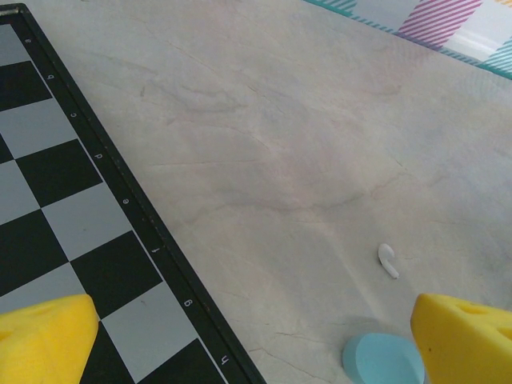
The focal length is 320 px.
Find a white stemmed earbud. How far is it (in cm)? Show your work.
Pixel: (388, 260)
Opposite edges: (383, 243), (390, 276)
Size in the image = √((390 - 383)² + (276 - 243)²) = 34 px
Real size ≈ 3.1 cm
Distance = focal length × real size / size in the image = 320 × 3.1 / 34 = 29.2 cm
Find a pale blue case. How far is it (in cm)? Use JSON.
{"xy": [384, 360], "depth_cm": 23.0}
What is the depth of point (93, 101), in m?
0.286
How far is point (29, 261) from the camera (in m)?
0.179
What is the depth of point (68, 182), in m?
0.206
